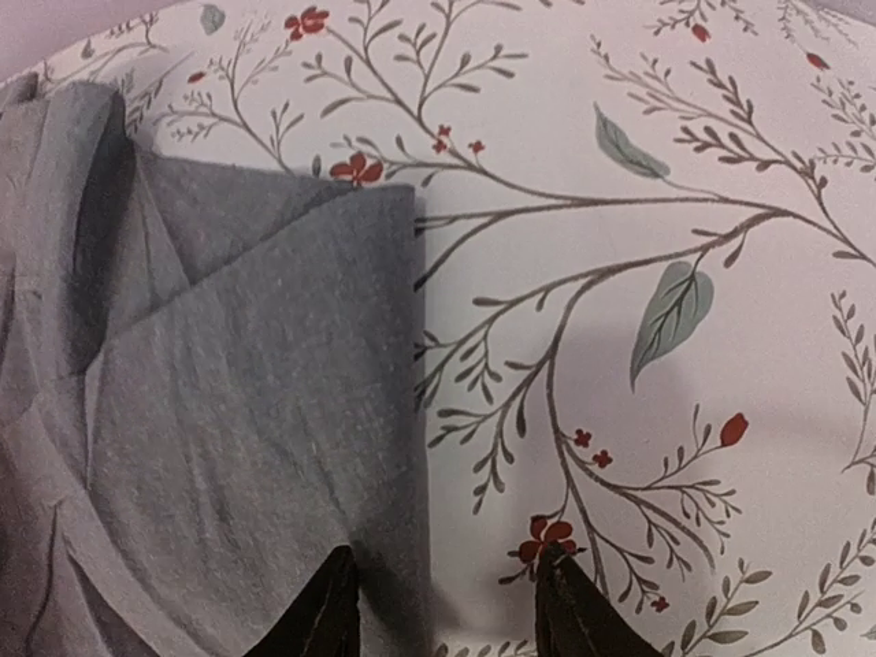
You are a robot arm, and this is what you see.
To center the grey cloth at (x=208, y=318) on the tool axis, the gripper moves 6.5 centimetres left and 3.9 centimetres up.
The fingertips would draw even with the grey cloth at (x=208, y=318) after a forward move of 4.6 centimetres.
